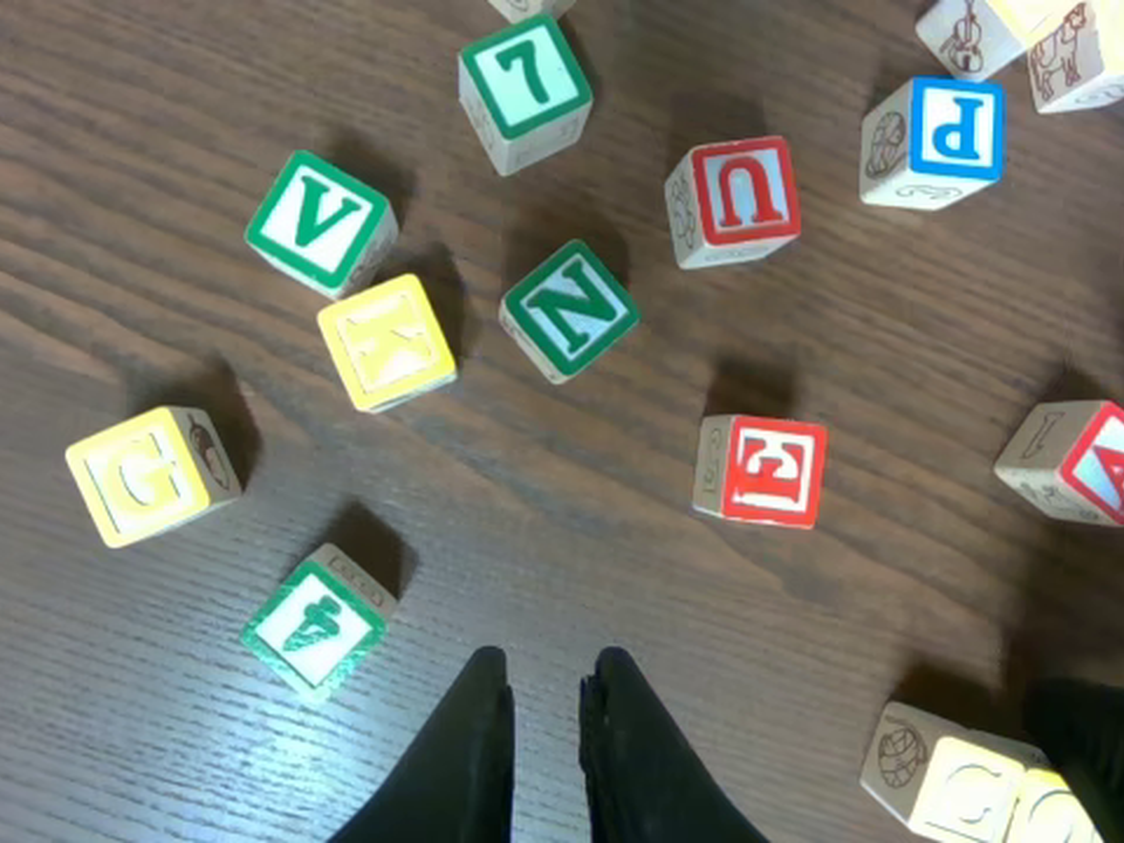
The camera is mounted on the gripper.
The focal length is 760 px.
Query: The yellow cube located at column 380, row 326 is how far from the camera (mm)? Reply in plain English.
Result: In camera coordinates, the yellow cube located at column 380, row 326 has a depth of 209 mm.
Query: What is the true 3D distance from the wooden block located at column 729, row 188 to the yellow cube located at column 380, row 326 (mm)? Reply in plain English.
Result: The wooden block located at column 729, row 188 and the yellow cube located at column 380, row 326 sit about 108 mm from each other.
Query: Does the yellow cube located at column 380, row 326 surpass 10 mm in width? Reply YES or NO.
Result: YES
